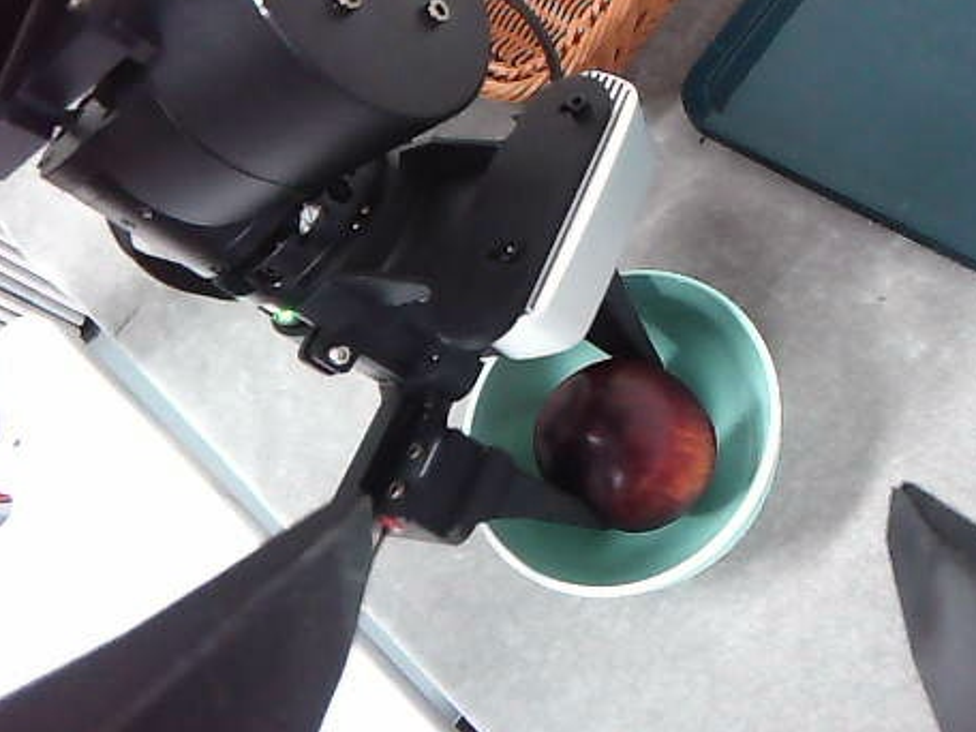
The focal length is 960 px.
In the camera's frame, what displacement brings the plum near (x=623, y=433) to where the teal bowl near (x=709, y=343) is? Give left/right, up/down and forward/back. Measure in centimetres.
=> right by 3.0 / up by 2.5 / forward by 3.9
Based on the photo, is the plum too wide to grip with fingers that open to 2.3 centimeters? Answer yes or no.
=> yes
